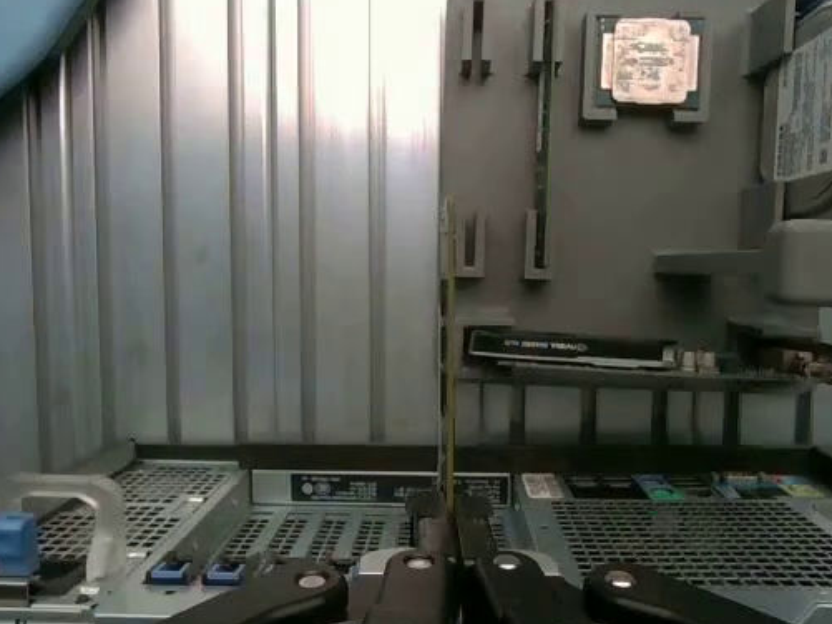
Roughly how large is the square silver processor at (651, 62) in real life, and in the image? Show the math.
Real size ≈ 4.8 cm
Endpoints: (603, 62), (698, 62)
Apparent size = 698 - 603 = 95 px
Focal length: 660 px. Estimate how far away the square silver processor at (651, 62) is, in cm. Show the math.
Depth = focal length × real size / apparent size = 660 × 4.8 / 95 = 33.3 cm
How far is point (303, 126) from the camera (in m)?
0.366
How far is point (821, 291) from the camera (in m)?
0.216
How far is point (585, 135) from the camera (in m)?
0.349
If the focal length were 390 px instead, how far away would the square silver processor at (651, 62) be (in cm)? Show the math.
Depth = focal length × real size / apparent size = 390 × 4.8 / 95 = 19.7 cm
